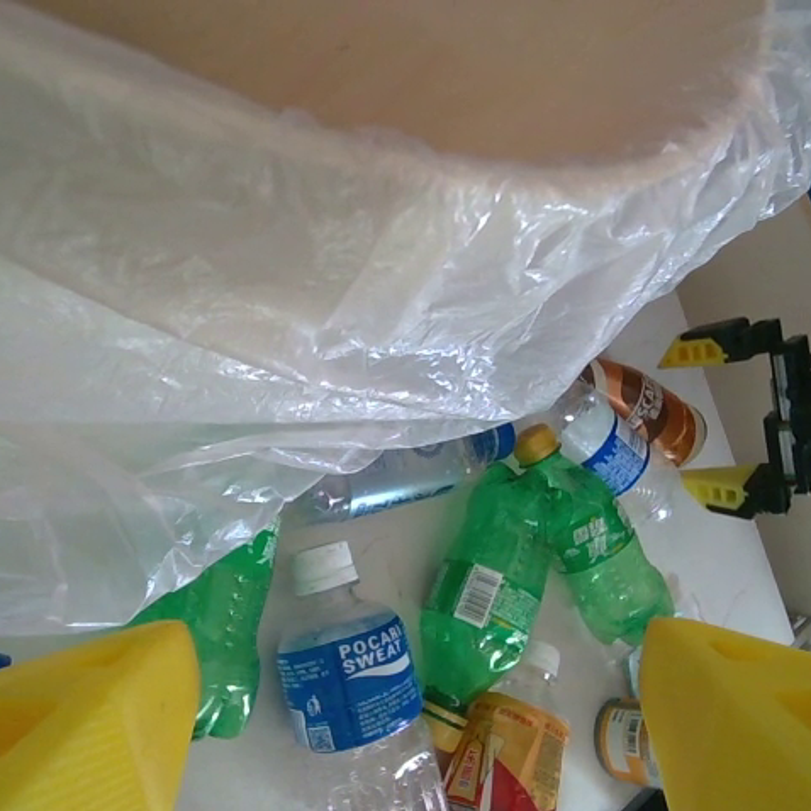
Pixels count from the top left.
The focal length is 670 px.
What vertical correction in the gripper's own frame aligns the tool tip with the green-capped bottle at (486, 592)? Down by 177 millimeters
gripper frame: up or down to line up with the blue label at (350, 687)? Down
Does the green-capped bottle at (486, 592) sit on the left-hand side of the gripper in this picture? No
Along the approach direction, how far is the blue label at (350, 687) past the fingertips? 142 millimeters
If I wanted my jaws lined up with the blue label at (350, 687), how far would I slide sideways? Left by 27 millimeters
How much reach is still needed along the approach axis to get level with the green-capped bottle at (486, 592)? 214 millimeters
